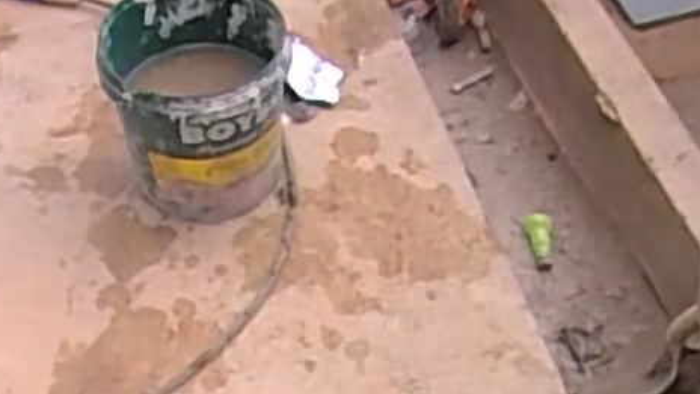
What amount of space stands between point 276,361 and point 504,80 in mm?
900

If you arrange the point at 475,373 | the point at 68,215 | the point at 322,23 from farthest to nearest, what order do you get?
the point at 322,23, the point at 68,215, the point at 475,373

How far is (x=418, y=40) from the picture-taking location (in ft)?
7.38

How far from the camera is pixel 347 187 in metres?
1.81

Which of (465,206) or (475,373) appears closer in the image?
(475,373)

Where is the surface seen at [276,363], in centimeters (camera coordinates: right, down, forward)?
(-11.0, 24.9, 159.4)

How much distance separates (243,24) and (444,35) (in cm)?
63.1

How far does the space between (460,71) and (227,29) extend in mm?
707

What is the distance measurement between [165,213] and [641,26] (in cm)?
102.4

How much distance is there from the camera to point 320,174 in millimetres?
1821

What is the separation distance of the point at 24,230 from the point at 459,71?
99.2 centimetres

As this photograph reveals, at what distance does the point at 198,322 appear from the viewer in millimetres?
1631

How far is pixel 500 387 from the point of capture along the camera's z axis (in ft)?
5.19

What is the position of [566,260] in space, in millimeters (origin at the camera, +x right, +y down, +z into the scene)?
(402, 118, 1967)

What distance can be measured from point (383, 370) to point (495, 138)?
27.79 inches

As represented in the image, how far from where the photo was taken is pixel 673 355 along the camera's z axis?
1.64 meters

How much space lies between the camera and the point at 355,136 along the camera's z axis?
6.162 feet

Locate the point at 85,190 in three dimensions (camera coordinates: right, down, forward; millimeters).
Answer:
(-447, -10, 1783)

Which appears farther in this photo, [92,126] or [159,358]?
[92,126]

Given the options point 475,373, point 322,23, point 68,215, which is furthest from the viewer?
point 322,23

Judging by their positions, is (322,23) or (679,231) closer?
(679,231)

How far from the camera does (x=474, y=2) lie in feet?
7.46

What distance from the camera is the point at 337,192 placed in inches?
70.84
